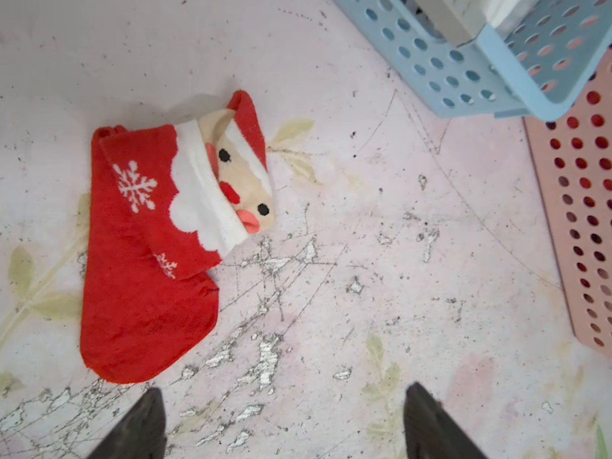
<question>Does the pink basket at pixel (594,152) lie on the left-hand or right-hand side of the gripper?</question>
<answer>I'm going with right.</answer>
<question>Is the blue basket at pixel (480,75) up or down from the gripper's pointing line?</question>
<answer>It's up in the gripper's frame.</answer>
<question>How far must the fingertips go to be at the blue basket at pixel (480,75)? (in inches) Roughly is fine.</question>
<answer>Close to 7in.</answer>
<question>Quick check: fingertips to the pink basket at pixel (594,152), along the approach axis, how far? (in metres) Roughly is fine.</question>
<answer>0.17m more.</answer>
